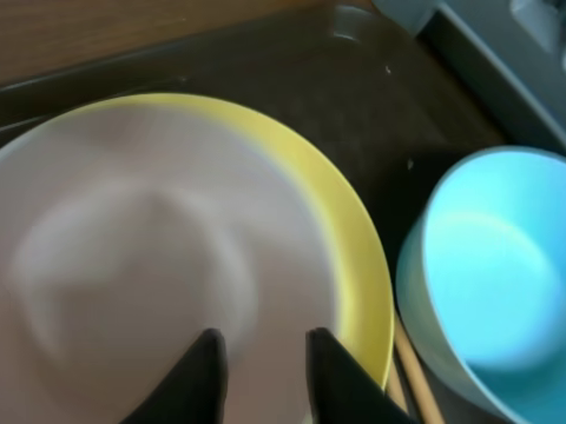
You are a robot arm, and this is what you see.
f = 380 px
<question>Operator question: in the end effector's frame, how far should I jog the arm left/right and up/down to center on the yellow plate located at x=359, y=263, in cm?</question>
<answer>Right 4.6 cm, down 2.6 cm</answer>
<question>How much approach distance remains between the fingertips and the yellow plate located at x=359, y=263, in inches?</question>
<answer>3.0 in</answer>
